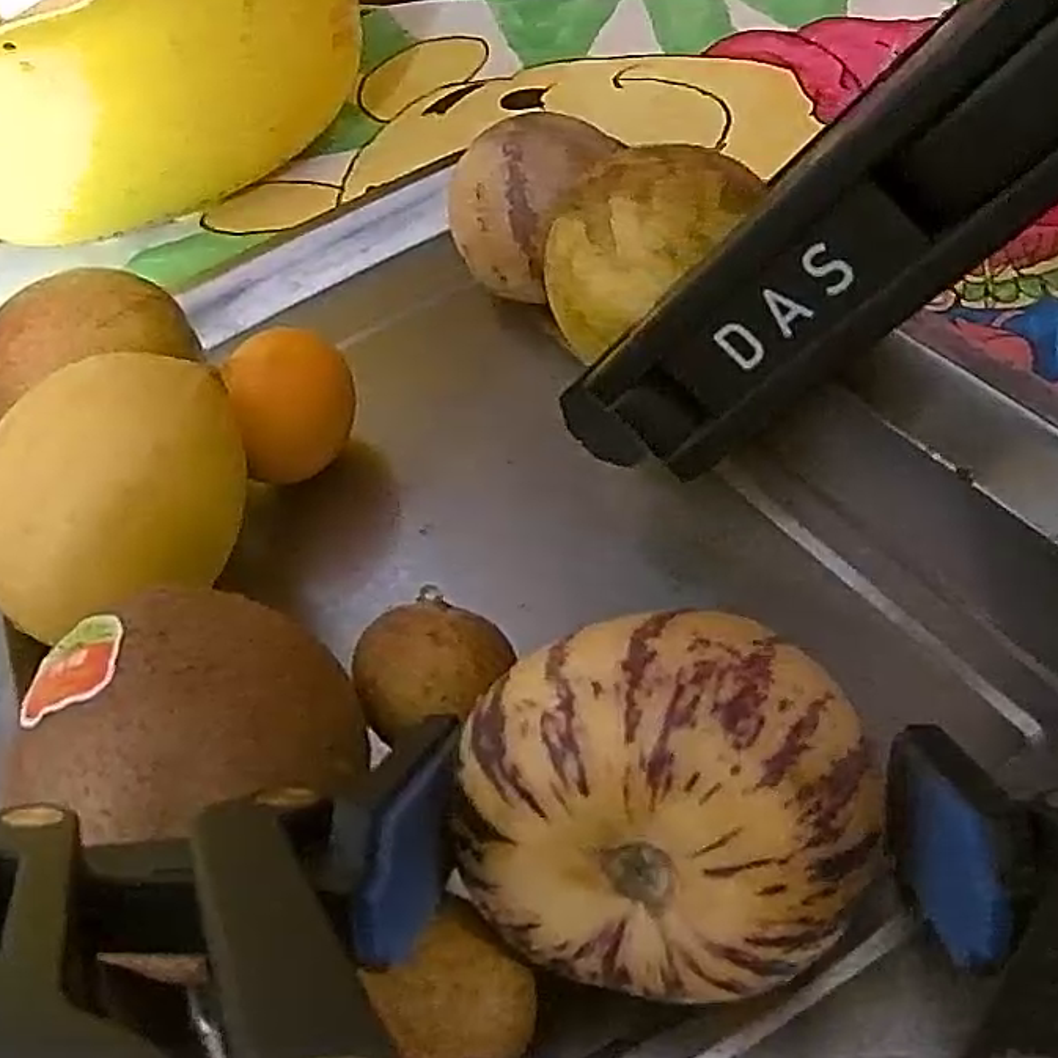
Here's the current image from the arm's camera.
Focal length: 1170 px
**Question:** A point one quarter of the way from the small brown fruit at pixel x=428, y=664 toward the striped melon lies on which side of the small brown fruit at pixel x=428, y=664, left or right?
A. right
B. left
**Answer:** A. right

**Question:** If the striped melon were put where the small brown fruit at pixel x=428, y=664 is and the small brown fruit at pixel x=428, y=664 where the striped melon is, would the small brown fruit at pixel x=428, y=664 be moving away from the camera?
A. yes
B. no
**Answer:** B. no

**Question:** If the wrist camera rolled 180 degrees about its lens axis, on which side of the small brown fruit at pixel x=428, y=664 would the striped melon appear, right or left?
A. right
B. left
**Answer:** B. left

**Question:** Suppose someone stood far beyond both objects, looking straight back toward the camera. Which would be farther from them, the small brown fruit at pixel x=428, y=664 or the striped melon?
A. the striped melon
B. the small brown fruit
**Answer:** A. the striped melon

